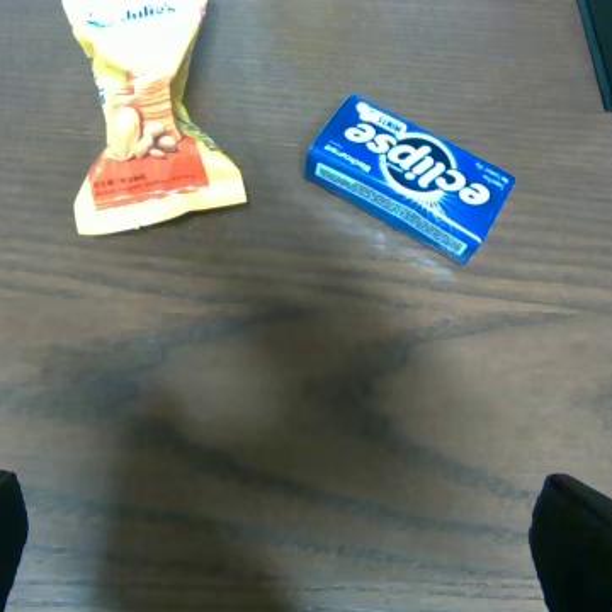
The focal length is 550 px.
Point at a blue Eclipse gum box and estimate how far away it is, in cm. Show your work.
Position in the image: (390, 167)
Edges: (323, 129), (494, 224)
Apparent size = sqrt((494 - 323)^2 + (224 - 129)^2) = 196 px
Actual size ≈ 7.6 cm
Depth = focal length * actual size / apparent size = 550 * 7.6 / 196 = 21.3 cm
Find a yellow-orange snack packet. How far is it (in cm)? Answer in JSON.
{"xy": [162, 172], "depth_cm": 21.0}
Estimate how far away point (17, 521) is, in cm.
9.5
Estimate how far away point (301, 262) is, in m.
0.22
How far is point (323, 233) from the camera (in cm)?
22.9
